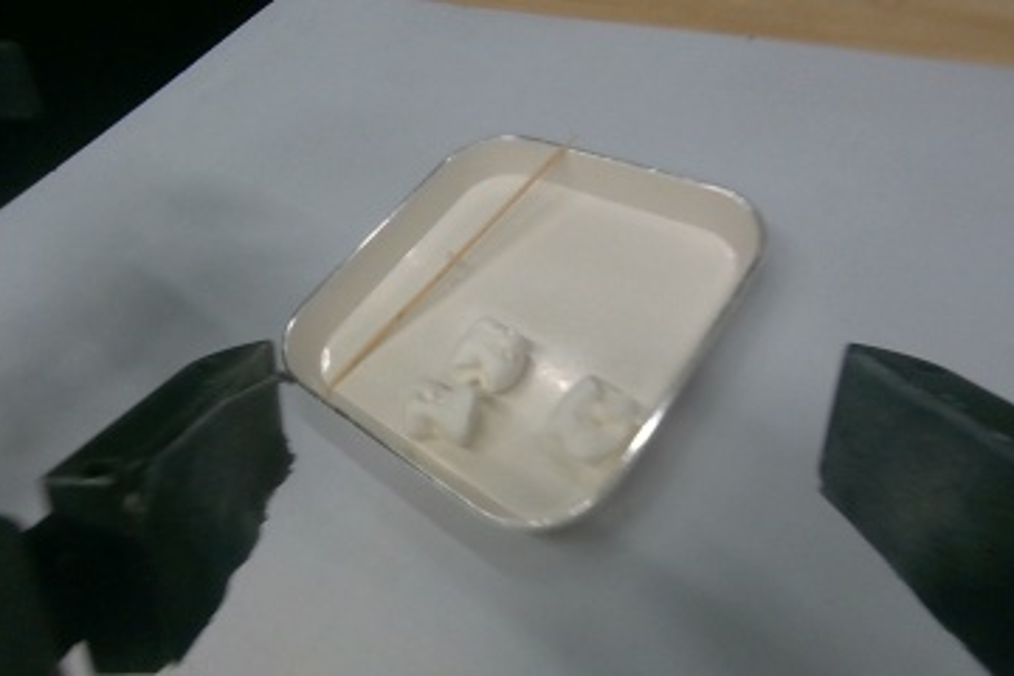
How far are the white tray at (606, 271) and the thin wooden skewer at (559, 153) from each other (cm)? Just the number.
6
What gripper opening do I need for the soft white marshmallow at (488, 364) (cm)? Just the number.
3
